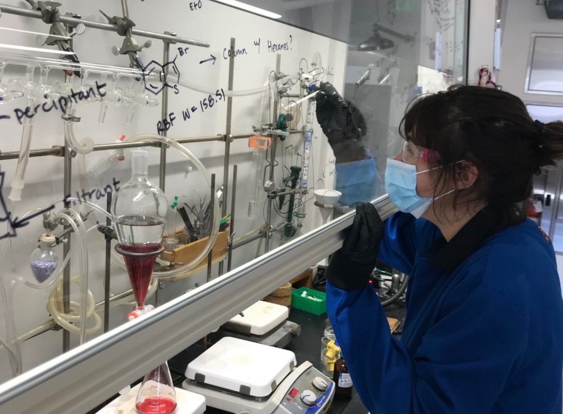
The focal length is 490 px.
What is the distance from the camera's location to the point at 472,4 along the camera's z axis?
2.26m

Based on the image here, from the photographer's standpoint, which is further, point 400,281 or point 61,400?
point 400,281

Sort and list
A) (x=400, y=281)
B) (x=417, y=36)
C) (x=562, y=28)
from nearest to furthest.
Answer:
(x=417, y=36) < (x=400, y=281) < (x=562, y=28)

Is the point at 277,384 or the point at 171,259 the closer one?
the point at 171,259

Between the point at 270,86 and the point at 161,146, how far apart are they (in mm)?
393

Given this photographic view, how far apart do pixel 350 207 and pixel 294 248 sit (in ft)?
1.21

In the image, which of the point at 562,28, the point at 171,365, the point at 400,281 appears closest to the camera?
the point at 171,365

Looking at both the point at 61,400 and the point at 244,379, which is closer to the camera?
the point at 61,400

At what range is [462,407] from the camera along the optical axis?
35.1 inches

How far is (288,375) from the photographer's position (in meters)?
1.46

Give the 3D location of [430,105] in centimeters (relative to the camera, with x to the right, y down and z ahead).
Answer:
(33, -22, 108)

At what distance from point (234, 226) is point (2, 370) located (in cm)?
77

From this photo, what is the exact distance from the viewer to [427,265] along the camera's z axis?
1.24 metres

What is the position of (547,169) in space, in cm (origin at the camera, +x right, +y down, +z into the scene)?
(69, -10, 127)

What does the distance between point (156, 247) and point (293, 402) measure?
76 cm

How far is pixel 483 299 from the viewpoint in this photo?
910 millimetres

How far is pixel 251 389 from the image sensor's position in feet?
4.33

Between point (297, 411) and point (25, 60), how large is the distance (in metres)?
1.07

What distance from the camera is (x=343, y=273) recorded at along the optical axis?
1124 millimetres

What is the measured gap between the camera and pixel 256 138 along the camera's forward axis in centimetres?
150

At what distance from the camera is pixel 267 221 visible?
126 centimetres

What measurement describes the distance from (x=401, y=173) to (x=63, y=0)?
77cm

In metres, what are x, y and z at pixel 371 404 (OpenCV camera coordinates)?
(0.20, 0.44, 1.08)
